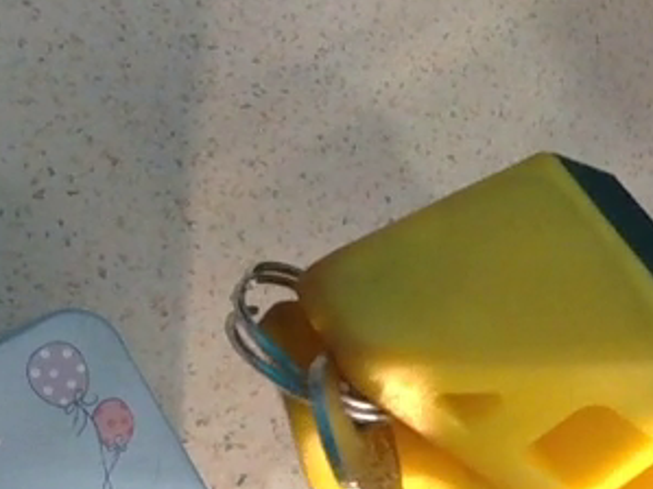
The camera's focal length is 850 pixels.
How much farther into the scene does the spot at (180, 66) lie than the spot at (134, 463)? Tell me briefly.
Looks like 12.1 centimetres.
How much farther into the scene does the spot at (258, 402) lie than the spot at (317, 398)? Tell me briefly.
Looks like 26.6 centimetres.
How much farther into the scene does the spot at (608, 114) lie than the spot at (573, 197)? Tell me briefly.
Looks like 42.8 centimetres.
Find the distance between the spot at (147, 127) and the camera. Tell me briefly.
About 34.0 centimetres.
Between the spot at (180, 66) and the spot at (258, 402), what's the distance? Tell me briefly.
Around 13.8 centimetres, point to point.
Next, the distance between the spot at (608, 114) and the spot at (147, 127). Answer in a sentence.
That's roughly 30.3 centimetres.
